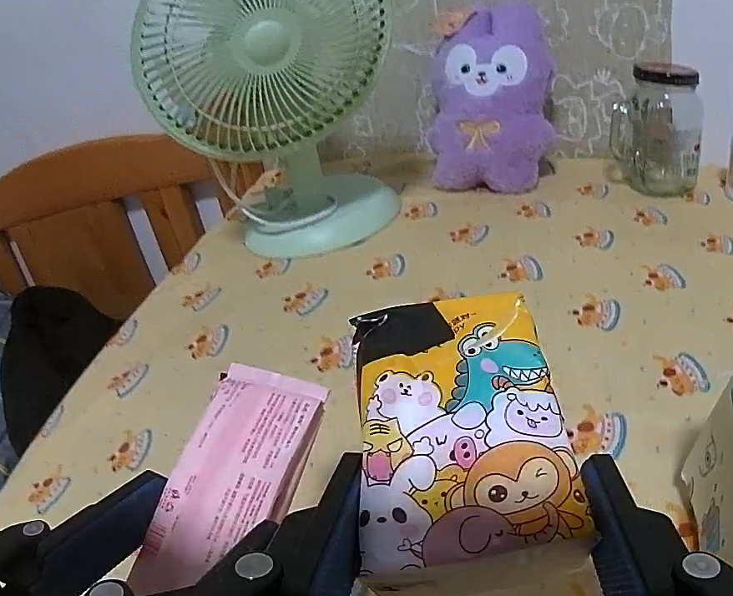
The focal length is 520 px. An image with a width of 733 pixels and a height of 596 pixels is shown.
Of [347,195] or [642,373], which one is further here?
[347,195]

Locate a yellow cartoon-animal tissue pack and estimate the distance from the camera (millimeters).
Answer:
(467, 431), 108 millimeters

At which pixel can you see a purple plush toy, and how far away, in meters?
(492, 97), 0.503 meters

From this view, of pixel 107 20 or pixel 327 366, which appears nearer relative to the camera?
pixel 327 366

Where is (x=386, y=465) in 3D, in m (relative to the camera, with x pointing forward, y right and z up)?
(0.109, 0.004, -0.036)

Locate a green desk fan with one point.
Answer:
[267, 88]

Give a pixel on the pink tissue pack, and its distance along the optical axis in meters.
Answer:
(238,464), 0.143 meters

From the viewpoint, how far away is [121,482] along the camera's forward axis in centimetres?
30.4

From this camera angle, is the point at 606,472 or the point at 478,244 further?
the point at 478,244

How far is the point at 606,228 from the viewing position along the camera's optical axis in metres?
0.45

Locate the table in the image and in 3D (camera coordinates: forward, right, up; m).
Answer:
(647,280), at (0.364, 0.220, 0.016)

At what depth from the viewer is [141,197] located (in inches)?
31.68

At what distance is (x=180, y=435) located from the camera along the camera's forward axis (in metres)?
0.33

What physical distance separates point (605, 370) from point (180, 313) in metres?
0.37

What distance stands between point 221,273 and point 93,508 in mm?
405

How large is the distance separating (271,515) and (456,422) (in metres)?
0.06

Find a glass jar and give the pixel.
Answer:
(664, 130)

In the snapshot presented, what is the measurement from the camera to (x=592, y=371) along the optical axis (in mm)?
299

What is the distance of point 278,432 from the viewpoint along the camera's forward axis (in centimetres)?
14.8

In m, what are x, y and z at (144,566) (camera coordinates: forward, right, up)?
(0.124, -0.068, -0.073)

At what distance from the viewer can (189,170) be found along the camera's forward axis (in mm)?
743

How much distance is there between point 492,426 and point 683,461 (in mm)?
192

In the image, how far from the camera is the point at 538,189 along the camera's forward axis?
1.768 ft
